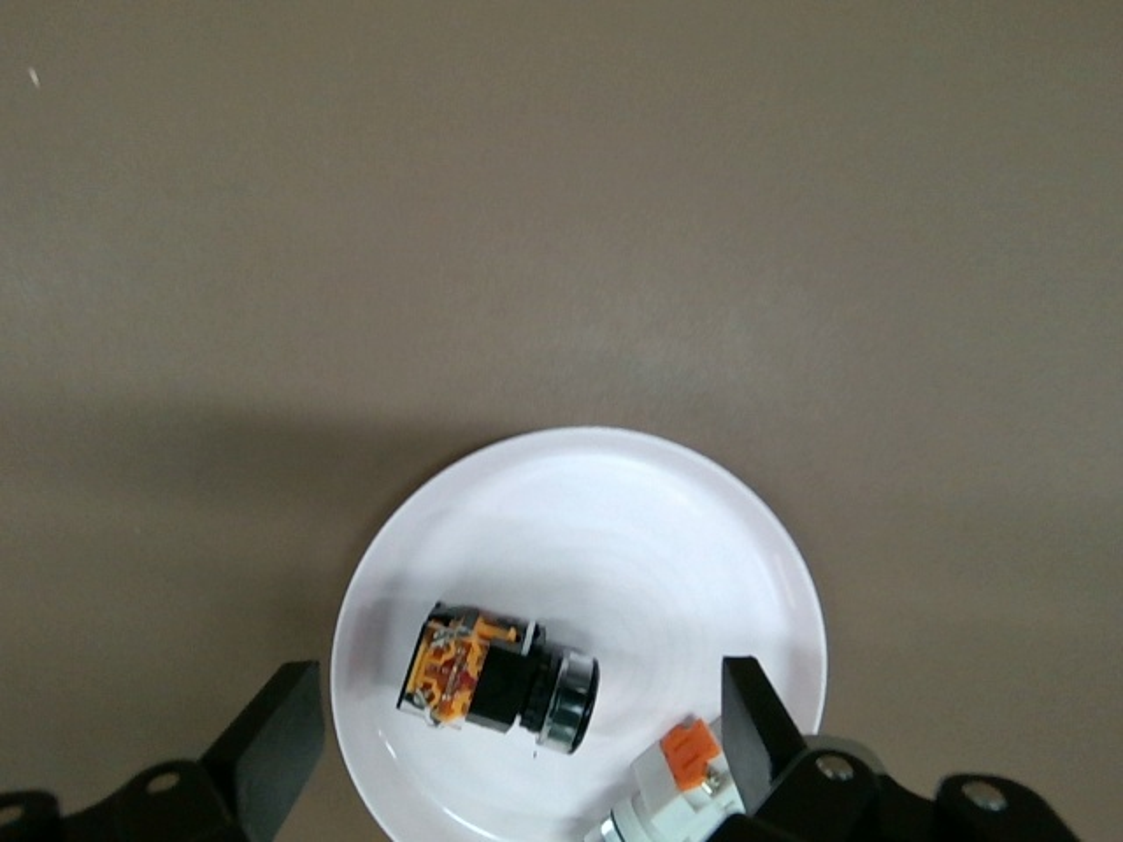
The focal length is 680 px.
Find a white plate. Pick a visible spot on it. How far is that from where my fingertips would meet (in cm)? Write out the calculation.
Where the fingertips would meet: pixel (520, 671), depth ≈ 16.4 cm
White plate: pixel (609, 535), depth ≈ 26.2 cm
Forward = object depth − fingertip depth = 26.2 − 16.4 = 9.8 cm
Right of the fingertips ≈ 2.8 cm
Down from the fingertips ≈ -1.7 cm
Total distance = √(forward² + right² + down²) = √(9.8² + 2.8² + (-1.7)²) = 10.3 cm
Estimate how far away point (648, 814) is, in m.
0.249
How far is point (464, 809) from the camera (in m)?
0.262
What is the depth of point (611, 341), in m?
0.265
